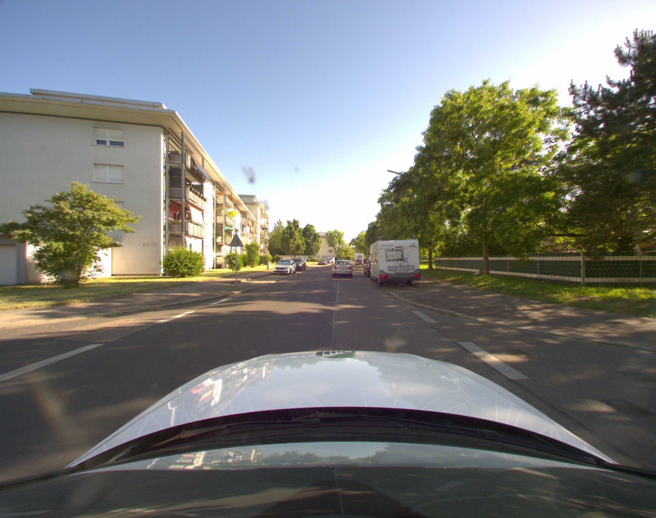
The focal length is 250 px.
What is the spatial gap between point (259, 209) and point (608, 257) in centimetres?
7546

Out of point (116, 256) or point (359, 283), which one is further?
point (116, 256)

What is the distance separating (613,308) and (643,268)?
27.8 ft

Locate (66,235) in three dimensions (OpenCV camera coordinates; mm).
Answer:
(-11356, -910, 10487)

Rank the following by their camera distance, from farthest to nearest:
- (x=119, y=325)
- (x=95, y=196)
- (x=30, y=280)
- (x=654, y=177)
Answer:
(x=30, y=280), (x=95, y=196), (x=654, y=177), (x=119, y=325)

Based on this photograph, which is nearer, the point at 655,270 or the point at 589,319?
the point at 589,319

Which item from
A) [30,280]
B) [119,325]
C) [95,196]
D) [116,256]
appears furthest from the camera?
[116,256]

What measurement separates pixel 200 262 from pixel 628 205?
2184cm

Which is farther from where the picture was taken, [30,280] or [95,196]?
[30,280]

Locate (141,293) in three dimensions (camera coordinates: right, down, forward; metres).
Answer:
(-8.09, 1.49, 10.41)

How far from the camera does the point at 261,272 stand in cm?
2400

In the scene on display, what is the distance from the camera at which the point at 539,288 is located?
32.3 ft

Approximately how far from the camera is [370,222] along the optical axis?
50.4m

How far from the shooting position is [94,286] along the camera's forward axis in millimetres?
11611

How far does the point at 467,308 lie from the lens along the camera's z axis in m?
7.32

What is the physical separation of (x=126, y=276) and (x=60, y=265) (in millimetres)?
9129

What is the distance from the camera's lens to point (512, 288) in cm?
1006

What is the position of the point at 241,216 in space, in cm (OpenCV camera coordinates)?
(-2143, -940, 5755)

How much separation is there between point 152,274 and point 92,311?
13.6m

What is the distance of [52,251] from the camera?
10.0 m

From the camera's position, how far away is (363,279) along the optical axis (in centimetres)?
1827

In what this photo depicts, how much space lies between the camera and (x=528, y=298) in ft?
27.4

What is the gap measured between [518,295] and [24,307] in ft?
53.0
